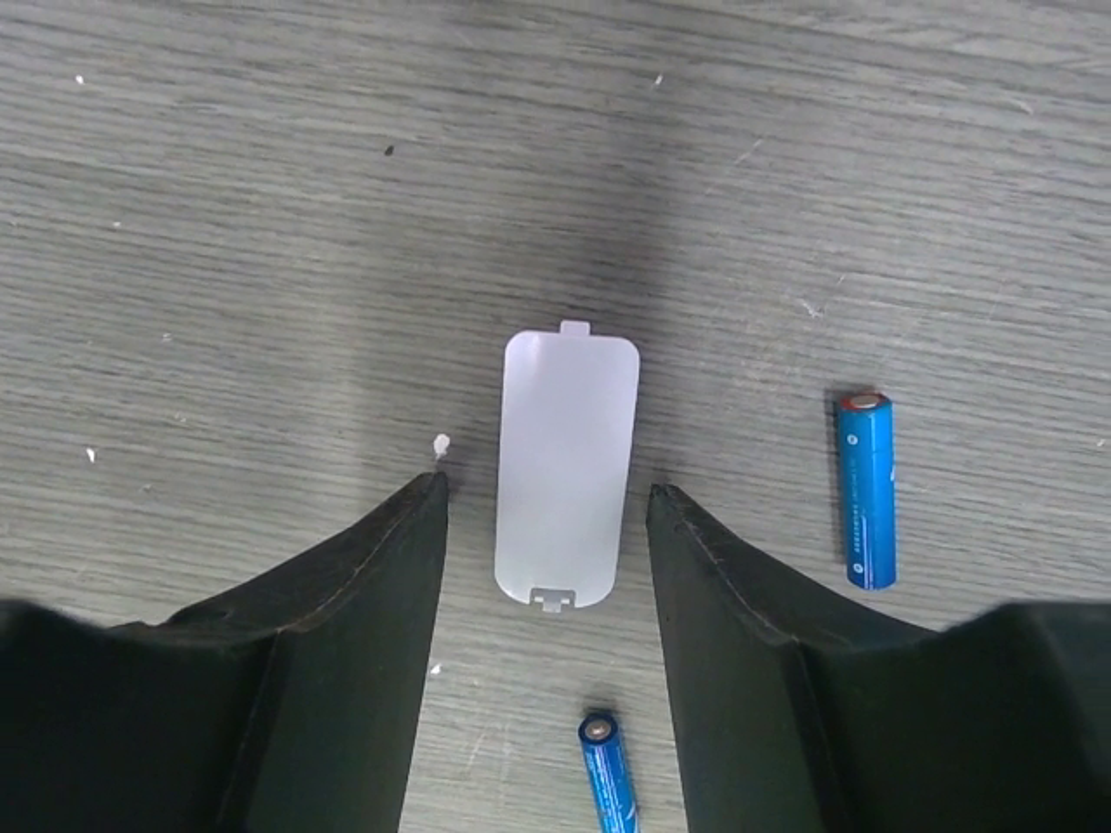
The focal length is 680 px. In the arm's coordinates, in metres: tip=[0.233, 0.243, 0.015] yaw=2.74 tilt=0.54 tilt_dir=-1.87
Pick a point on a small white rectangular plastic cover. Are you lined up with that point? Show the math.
Small white rectangular plastic cover: pixel (568, 394)
Going straight down, the gripper lands at: (545, 498)
Gap right in the picture: about 0.005 m
Gap up in the picture: about 0.025 m
Picture right, in the arm's axes = (cos(yaw), sin(yaw)) = (cos(2.74), sin(2.74)) = (-0.920, 0.391)
Picture up, in the arm's axes = (-sin(yaw), cos(yaw)) = (-0.391, -0.920)
Move = gap right * picture right + gap up * picture up = 0.005 * (-0.920, 0.391) + 0.025 * (-0.391, -0.920) = (-0.014, -0.021) m
Target = tip + move = (0.233, 0.243) + (-0.014, -0.021) = (0.219, 0.222) m
Distance to move = sqrt((-0.014)^2 + (-0.021)^2) = 0.025 m
Lined up (within 0.02 m)? 0.025 >= 0.02, so no
